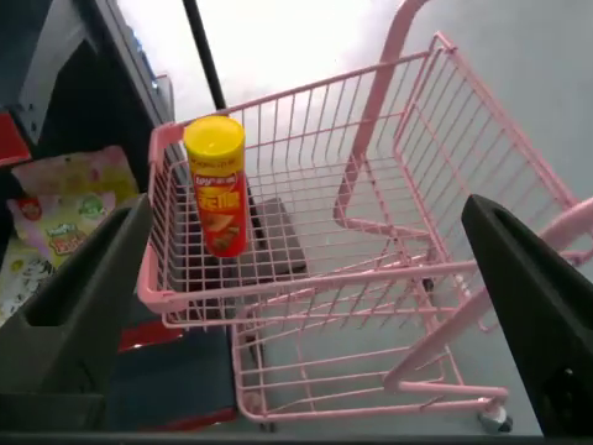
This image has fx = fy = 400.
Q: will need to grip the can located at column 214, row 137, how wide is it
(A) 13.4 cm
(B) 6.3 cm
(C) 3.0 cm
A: B
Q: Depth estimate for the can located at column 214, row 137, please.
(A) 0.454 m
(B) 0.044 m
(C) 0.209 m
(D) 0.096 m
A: A
